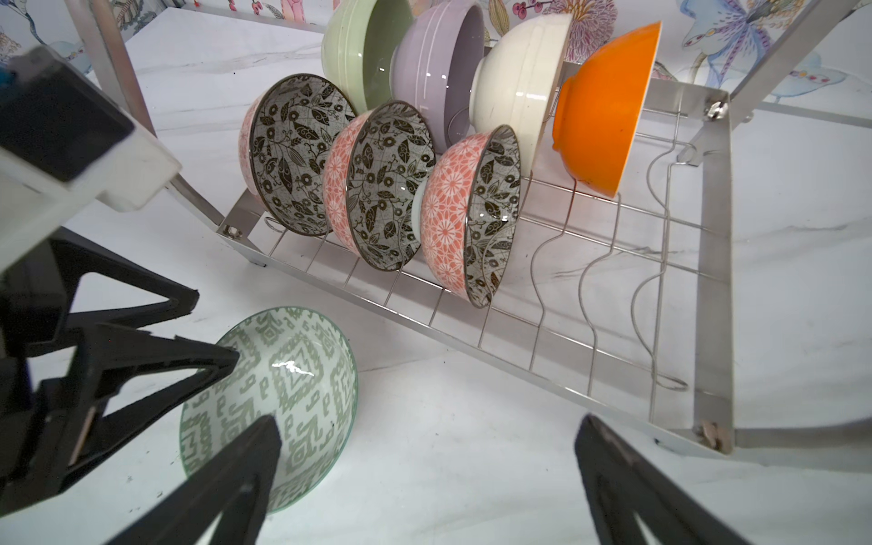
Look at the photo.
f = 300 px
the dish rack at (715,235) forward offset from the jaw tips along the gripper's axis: 5.6 in
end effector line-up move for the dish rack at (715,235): 8.5 in to the right; 0.0 in up
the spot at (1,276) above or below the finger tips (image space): above
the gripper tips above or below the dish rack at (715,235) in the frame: below
